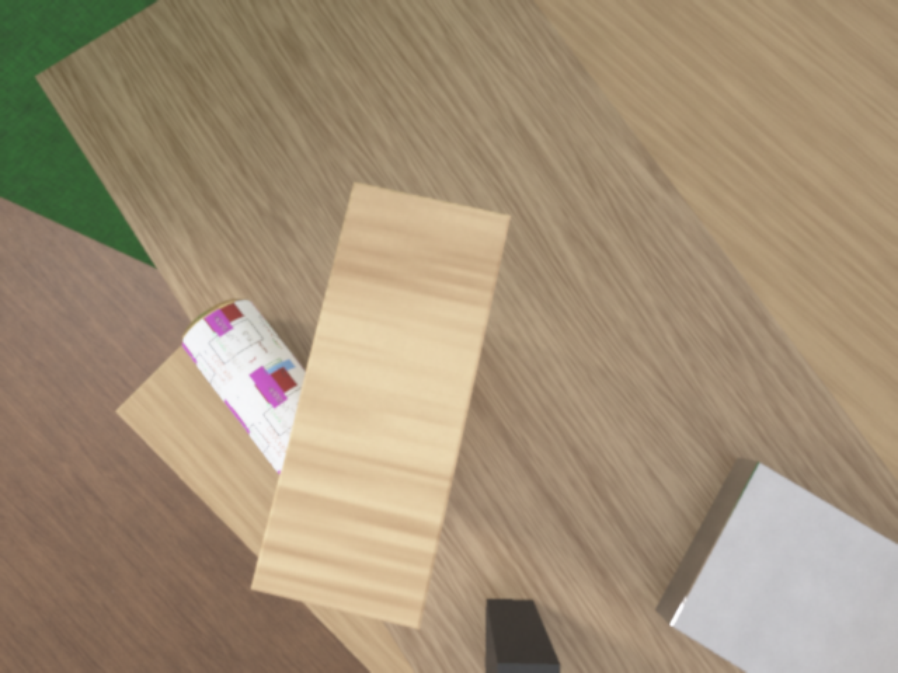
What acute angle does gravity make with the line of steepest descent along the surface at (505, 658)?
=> 2°
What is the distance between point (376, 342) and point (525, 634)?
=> 9.9 inches
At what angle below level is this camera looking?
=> 83°
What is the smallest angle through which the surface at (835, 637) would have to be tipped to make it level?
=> 0°
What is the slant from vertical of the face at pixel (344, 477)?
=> 90°
